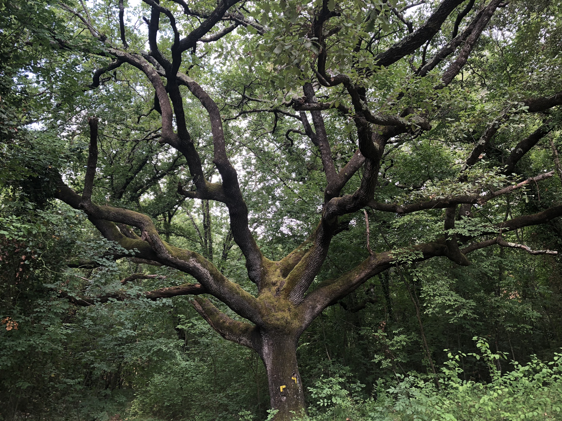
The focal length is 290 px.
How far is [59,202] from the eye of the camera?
253 inches

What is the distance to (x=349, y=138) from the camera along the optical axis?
23.3 ft

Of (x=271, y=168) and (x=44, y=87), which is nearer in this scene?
(x=44, y=87)

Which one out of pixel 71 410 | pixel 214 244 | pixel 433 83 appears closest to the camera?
pixel 433 83

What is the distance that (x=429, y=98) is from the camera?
4172 mm

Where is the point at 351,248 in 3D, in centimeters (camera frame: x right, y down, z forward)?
(165, 89, 678)

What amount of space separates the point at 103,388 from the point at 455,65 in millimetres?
11360

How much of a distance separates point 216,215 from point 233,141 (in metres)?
5.38

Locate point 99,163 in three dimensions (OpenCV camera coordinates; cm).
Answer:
(-503, -129, 804)

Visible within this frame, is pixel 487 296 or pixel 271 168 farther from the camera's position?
pixel 271 168

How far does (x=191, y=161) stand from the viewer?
5.95 metres

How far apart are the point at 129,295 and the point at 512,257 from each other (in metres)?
8.45

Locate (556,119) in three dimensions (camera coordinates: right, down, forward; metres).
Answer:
(4.82, -1.59, 5.09)

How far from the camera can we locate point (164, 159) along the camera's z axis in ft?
34.2

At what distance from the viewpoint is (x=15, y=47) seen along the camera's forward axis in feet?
13.9

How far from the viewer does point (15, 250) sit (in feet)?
14.7

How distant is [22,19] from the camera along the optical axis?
3.94 m

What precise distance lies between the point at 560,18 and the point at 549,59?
1.28m

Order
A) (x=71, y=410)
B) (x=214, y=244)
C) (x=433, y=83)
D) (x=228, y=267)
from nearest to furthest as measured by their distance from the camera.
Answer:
(x=433, y=83)
(x=71, y=410)
(x=228, y=267)
(x=214, y=244)

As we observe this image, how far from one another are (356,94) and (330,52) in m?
0.48

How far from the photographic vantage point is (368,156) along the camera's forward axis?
4039 mm

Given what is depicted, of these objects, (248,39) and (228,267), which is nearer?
(248,39)

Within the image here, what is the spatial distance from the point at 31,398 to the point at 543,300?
36.4 ft
